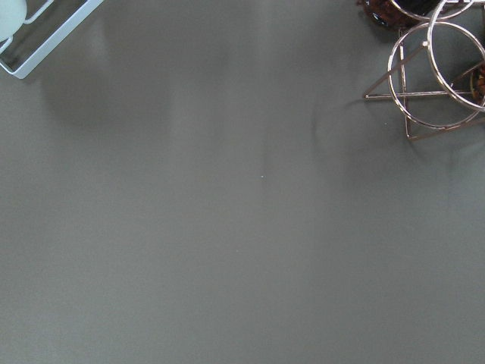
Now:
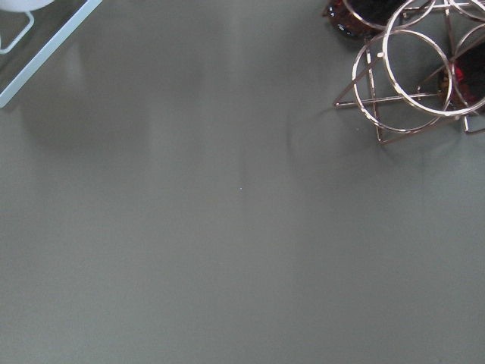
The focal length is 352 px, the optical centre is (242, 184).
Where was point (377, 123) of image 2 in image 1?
[410, 117]
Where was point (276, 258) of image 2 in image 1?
[293, 251]
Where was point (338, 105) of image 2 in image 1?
[367, 97]
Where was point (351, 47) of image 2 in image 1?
[383, 38]
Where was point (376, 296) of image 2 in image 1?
[394, 297]
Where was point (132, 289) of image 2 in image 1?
[144, 273]
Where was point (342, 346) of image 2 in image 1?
[356, 345]
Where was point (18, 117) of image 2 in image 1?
[38, 89]
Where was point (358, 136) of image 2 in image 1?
[385, 130]
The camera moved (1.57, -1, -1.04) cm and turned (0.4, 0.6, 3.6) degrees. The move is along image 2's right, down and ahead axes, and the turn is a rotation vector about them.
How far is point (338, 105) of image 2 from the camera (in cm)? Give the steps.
In image 1: (367, 97)
Lens distortion: small
Without the rotation = (367, 97) rotated by (-0.4, -0.6, -3.6) degrees = (357, 92)
Shift in x = 357 - 338 = 19 px
Pixels from centre = 357 - 242 = 115 px
Depth = (focal length * move right - pixels from centre * move ahead) / shift = (352 * 1.57 - 115 * (-1.04)) / 19 = (552.64 - (-119.6)) / 19 = 672.24 / 19 = 35.4 cm
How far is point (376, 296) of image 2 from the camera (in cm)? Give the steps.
In image 1: (394, 297)
Lens distortion: small
Without the rotation = (394, 297) rotated by (-0.4, -0.6, -3.6) degrees = (397, 290)
Shift in x = 397 - 376 = 21 px
Pixels from centre = 397 - 242 = 155 px
Depth = (focal length * move right - pixels from centre * move ahead) / shift = (352 * 1.57 - 155 * (-1.04)) / 21 = (552.64 - (-161.2)) / 21 = 713.84 / 21 = 34.0 cm
